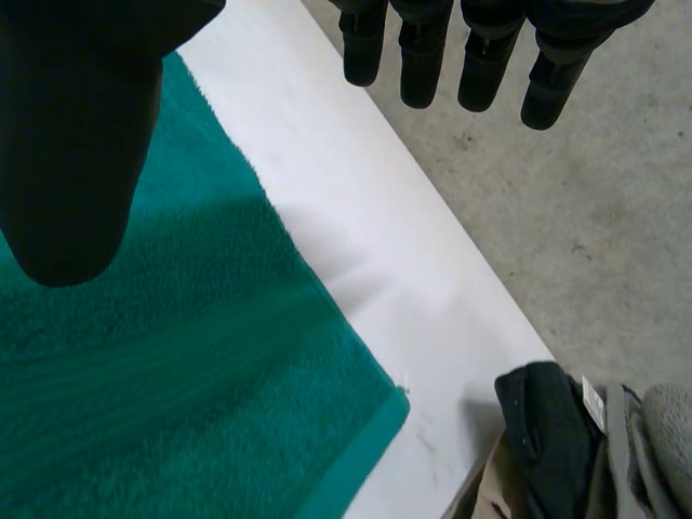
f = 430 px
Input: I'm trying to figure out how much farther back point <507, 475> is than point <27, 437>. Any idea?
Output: 0.141 metres
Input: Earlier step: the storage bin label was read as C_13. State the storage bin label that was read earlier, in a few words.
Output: Bin label C_13
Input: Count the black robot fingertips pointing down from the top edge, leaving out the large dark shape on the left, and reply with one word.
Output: Four
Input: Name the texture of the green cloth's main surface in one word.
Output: Fuzzy
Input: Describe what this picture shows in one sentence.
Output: A black robot hand hovers over a green towel on a white surface, with a concrete floor and a pile of dark, grey and beige fabric items beside it.
